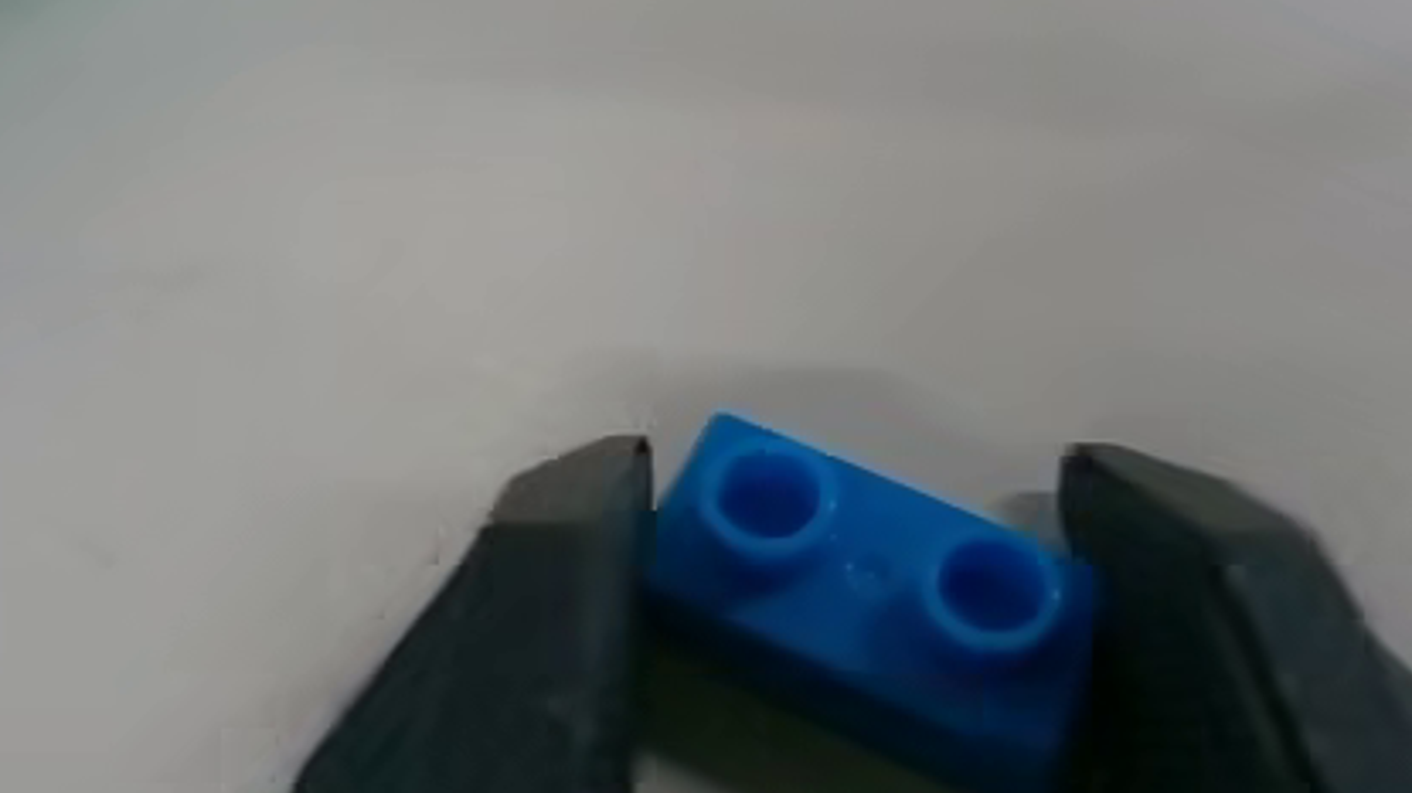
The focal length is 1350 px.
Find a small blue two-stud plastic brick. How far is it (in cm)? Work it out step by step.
Pixel: (876, 604)
Endpoints: (659, 518), (1088, 701)
Apparent size = sqrt((1088 - 659)^2 + (701 - 518)^2) = 466 px
Physical size: about 3.4 cm
Depth = focal length * physical size / apparent size = 1350 * 3.4 / 466 = 9.8 cm
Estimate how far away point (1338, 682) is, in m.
0.071
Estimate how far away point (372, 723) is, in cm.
7.3
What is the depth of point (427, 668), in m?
0.077
